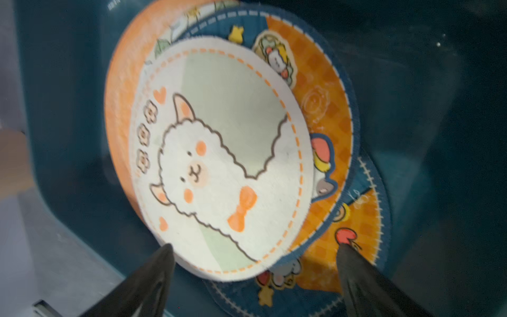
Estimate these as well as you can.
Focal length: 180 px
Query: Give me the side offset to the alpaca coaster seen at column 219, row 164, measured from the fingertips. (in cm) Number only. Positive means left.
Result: 2.5
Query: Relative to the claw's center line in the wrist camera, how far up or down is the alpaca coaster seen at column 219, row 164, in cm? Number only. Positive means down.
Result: -2.4
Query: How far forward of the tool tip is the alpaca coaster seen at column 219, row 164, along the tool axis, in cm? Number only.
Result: 5.2
